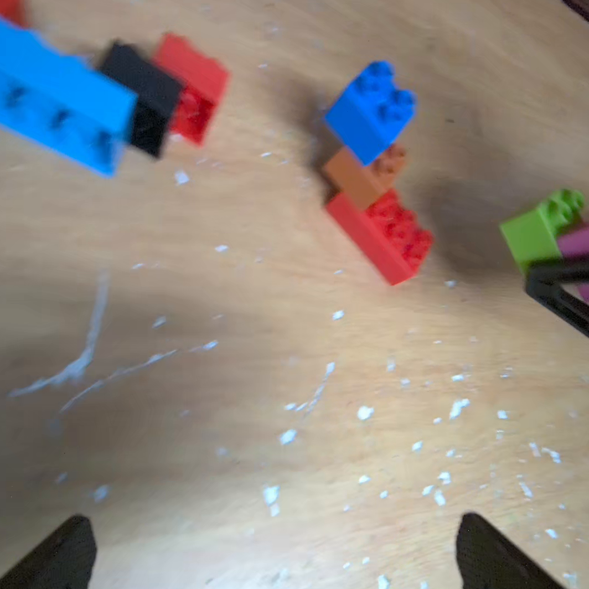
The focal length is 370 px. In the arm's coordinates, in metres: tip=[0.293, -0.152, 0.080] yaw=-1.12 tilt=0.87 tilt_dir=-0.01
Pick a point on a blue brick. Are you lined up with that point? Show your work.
Blue brick: at (34, 89)
Going straight down, the gripper lands at: (185, 494)
Gap right in the picture: about -0.075 m
Gap up in the picture: about 0.135 m
Picture right, in the arm's axes = (cos(yaw), sin(yaw)) = (cos(-1.12), sin(-1.12)) = (0.436, -0.900)
Picture up, in the arm's axes = (-sin(yaw), cos(yaw)) = (0.900, 0.436)
Move = gap right * picture right + gap up * picture up = -0.075 * (0.436, -0.900) + 0.135 * (0.900, 0.436) = (0.089, 0.126) m
New position = tip + move = (0.293, -0.152) + (0.089, 0.126) = (0.382, -0.026) m
Length of the move = sqrt(0.089^2 + 0.126^2) = 0.154 m
Lined up (within 0.02 m)? 0.154 >= 0.02, so no
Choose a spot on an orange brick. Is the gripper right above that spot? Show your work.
Orange brick: at (362, 182)
Going straight down, the gripper lands at: (185, 494)
Gap right in the picture: about 0.075 m
Gap up in the picture: about 0.143 m
Picture right, in the arm's axes = (cos(yaw), sin(yaw)) = (cos(-1.12), sin(-1.12)) = (0.436, -0.900)
Picture up, in the arm's axes = (-sin(yaw), cos(yaw)) = (0.900, 0.436)
Move = gap right * picture right + gap up * picture up = 0.075 * (0.436, -0.900) + 0.143 * (0.900, 0.436) = (0.161, -0.005) m
New position = tip + move = (0.293, -0.152) + (0.161, -0.005) = (0.454, -0.157) m
Length of the move = sqrt(0.161^2 + (-0.005)^2) = 0.161 m
Lined up (within 0.02 m)? 0.161 >= 0.02, so no
